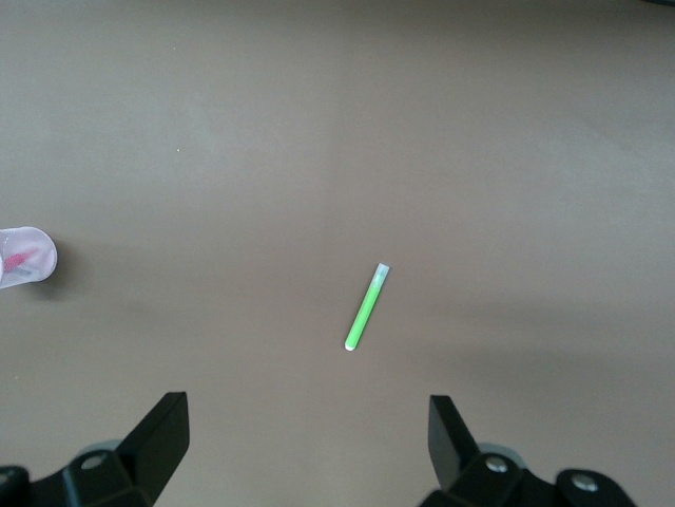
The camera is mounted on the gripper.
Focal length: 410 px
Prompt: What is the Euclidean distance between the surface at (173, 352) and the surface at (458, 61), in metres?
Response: 0.576 metres

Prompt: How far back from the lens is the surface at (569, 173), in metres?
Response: 0.544 metres

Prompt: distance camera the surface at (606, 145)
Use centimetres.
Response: 53.7 centimetres

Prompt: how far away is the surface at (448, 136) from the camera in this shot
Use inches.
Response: 21.6 inches

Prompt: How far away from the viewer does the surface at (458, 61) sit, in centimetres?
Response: 53.5 centimetres

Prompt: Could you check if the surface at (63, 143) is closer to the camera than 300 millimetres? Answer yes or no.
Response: no

